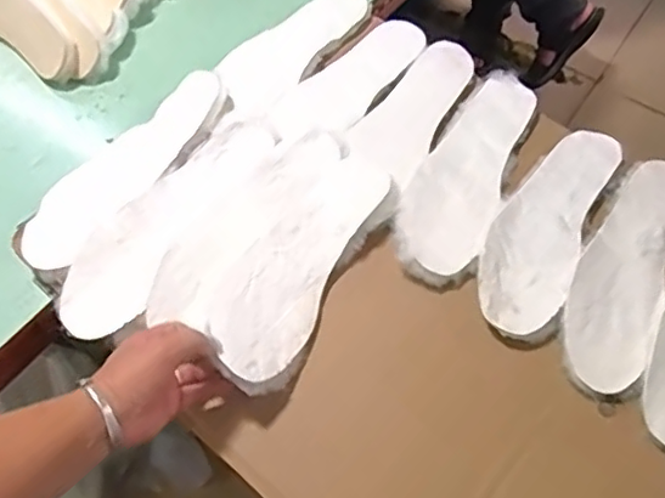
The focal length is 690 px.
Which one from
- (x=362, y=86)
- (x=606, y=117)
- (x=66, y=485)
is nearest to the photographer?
(x=66, y=485)

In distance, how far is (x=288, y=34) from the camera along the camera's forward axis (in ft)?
2.687

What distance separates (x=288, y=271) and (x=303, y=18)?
1.149ft

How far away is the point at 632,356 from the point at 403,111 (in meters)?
0.346

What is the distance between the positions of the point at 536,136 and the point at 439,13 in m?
1.210

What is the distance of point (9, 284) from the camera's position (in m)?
0.670

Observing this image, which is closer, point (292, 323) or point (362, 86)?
point (292, 323)

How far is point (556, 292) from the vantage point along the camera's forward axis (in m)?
0.644

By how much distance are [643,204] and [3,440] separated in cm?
61.0

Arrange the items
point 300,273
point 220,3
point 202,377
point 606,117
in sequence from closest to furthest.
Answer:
point 202,377 < point 300,273 < point 220,3 < point 606,117

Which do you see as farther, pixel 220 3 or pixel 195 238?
pixel 220 3

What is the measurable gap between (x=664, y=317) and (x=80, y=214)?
55.6cm

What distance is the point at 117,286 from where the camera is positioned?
633 millimetres

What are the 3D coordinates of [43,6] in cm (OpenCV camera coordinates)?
(-35.1, -29.4, 83.2)

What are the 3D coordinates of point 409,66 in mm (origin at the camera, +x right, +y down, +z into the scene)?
(88, -211, 795)

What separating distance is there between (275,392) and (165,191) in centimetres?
23.9

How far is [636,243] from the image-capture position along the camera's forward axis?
676 millimetres

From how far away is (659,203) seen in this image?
69.9 cm

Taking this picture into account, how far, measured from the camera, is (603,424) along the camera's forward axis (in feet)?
1.961

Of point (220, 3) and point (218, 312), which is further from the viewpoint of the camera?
point (220, 3)

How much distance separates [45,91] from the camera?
789 mm

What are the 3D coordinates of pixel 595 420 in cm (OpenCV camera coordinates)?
(22.7, 14.9, 59.9)

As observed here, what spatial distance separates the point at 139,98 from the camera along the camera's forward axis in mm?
801
